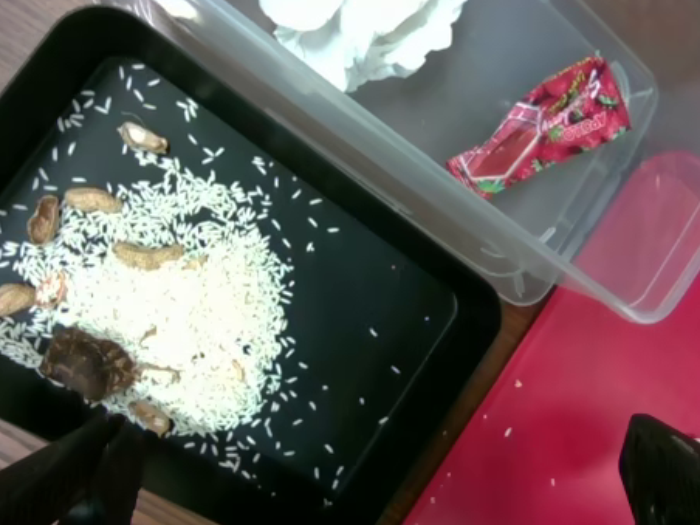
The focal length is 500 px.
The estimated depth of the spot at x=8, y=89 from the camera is 22.7 cm.
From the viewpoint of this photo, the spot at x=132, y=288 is 27.9 cm away.
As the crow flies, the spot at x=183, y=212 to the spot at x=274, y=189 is 5.1 cm.
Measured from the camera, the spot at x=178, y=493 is 27.7 cm away.
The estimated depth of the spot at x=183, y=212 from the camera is 28.2 cm.
